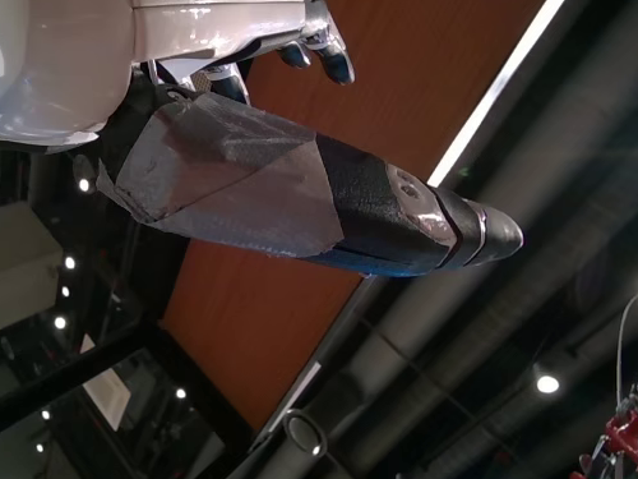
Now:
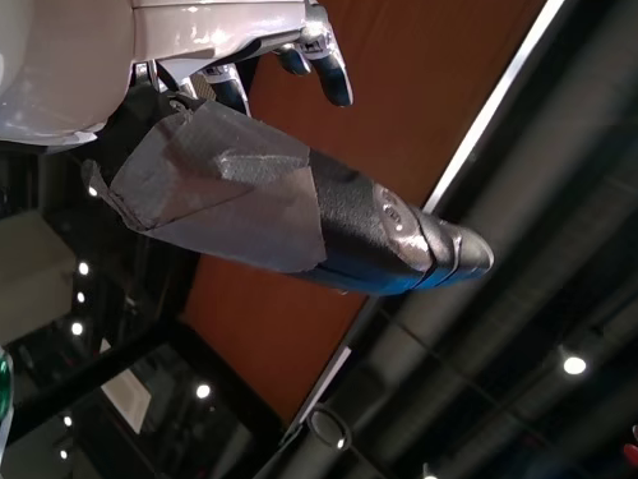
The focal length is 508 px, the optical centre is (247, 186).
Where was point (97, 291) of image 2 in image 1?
[82, 287]
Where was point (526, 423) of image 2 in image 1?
[499, 438]
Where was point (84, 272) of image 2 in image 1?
[70, 266]
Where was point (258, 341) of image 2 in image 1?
[233, 351]
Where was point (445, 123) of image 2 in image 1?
[417, 158]
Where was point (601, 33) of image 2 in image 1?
[591, 61]
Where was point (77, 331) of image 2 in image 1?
[60, 325]
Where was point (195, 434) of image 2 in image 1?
[173, 434]
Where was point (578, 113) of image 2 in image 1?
[565, 137]
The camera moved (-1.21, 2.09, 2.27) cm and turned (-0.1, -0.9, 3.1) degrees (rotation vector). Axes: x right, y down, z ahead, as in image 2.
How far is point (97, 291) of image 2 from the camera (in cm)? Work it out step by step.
Match in image 1: (82, 287)
Lens distortion: small
Without the rotation = (82, 287) rotated by (0.1, 0.9, -3.1) degrees = (96, 294)
Parallax in y = 294 - 291 = 3 px, too small to triangulate
Estimated depth ≈ 453.9 cm
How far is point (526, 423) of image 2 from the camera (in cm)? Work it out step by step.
Match in image 1: (499, 438)
Lens distortion: small
Without the rotation = (499, 438) rotated by (0.1, 0.9, -3.1) degrees = (522, 425)
Parallax in x = 522 - 526 = -4 px, too small to triangulate
Estimated depth ≈ 294.2 cm
